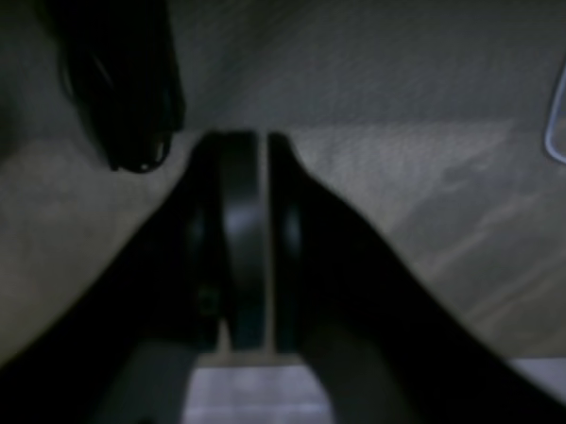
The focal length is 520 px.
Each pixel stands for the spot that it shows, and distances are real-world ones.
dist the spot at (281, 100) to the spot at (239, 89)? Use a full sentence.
The spot at (281, 100) and the spot at (239, 89) sit about 1.8 cm from each other.
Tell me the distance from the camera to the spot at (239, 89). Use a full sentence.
From where the picture was taken, the spot at (239, 89) is about 21.3 cm away.
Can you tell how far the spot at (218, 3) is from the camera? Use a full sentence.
The depth of the spot at (218, 3) is 19.0 cm.
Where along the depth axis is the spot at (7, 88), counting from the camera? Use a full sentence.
Looking through the camera, the spot at (7, 88) is about 19.3 cm away.
